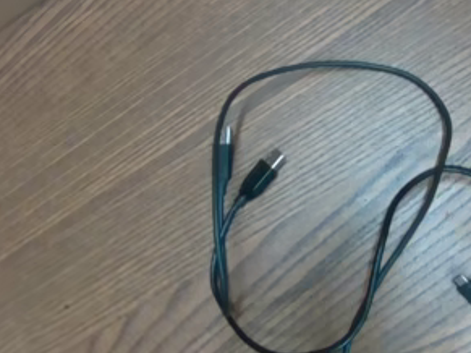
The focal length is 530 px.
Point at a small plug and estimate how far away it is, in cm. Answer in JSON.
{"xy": [261, 175], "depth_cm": 37.6}
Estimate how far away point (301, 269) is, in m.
0.37
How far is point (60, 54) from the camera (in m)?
0.41
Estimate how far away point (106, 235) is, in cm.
39.8
